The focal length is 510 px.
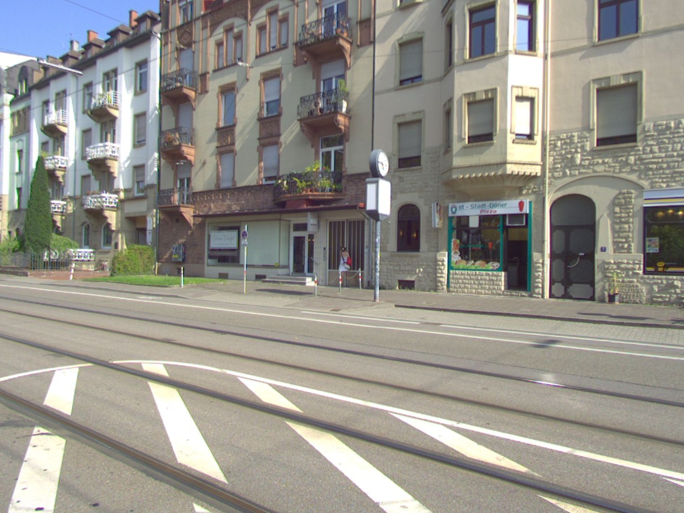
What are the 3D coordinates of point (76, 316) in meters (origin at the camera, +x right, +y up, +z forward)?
(-6.33, -1.40, 11.80)

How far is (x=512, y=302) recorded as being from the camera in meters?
17.7

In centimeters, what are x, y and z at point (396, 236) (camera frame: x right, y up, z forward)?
(232, 85, 2206)

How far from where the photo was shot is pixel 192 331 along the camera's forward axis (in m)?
9.93

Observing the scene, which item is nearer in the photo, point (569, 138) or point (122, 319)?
point (122, 319)

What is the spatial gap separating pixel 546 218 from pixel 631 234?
2.61m

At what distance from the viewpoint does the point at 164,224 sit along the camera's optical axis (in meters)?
31.8

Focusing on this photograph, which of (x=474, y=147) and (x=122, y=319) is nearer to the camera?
(x=122, y=319)

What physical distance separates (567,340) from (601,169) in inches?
342

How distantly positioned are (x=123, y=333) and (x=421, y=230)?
18.4m

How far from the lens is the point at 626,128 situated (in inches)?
676

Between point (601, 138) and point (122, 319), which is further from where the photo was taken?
point (601, 138)

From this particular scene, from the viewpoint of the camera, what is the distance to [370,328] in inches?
466

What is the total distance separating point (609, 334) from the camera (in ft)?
39.6

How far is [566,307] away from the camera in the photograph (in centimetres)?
1600

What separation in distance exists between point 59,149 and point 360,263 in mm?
30603

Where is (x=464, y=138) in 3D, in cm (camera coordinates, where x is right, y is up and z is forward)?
(452, 426, 1897)

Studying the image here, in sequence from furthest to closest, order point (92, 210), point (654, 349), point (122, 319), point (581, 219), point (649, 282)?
point (92, 210), point (581, 219), point (649, 282), point (122, 319), point (654, 349)

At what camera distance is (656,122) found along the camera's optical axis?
16518 mm

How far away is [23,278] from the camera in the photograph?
30.2m

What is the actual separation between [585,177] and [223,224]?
18394 mm

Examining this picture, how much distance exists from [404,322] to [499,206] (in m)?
7.57

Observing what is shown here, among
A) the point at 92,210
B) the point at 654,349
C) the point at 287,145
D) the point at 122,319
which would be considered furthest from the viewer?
the point at 92,210
